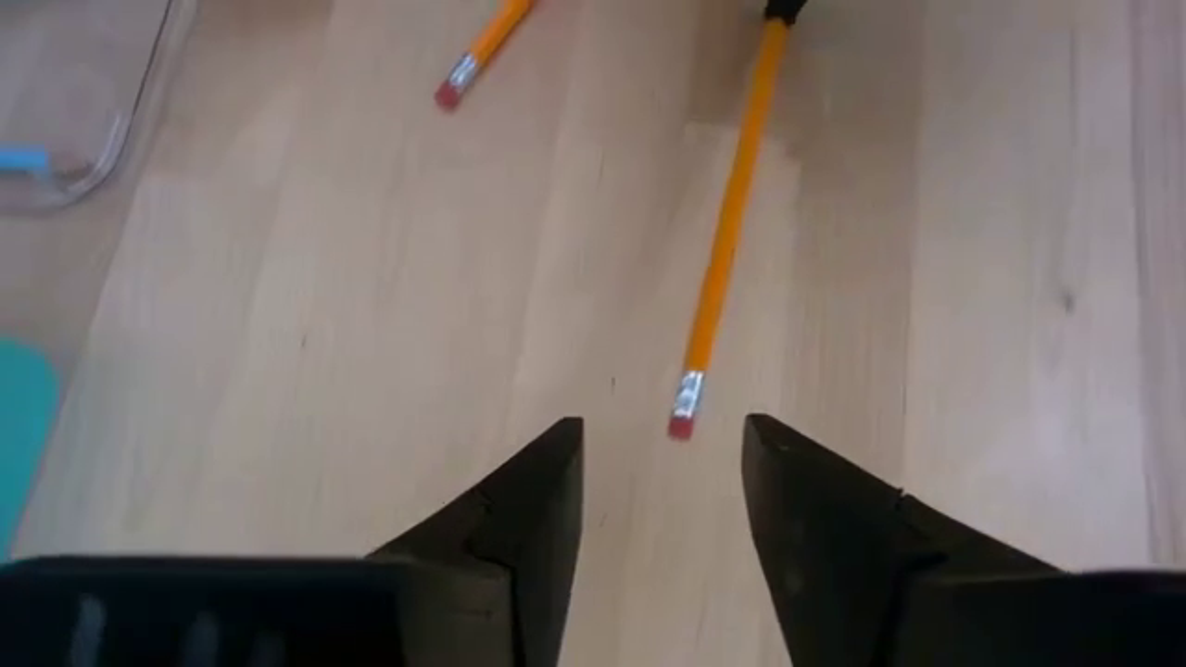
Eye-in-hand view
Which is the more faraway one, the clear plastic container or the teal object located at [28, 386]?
The clear plastic container.
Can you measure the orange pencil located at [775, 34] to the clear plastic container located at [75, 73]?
~26.2 centimetres.
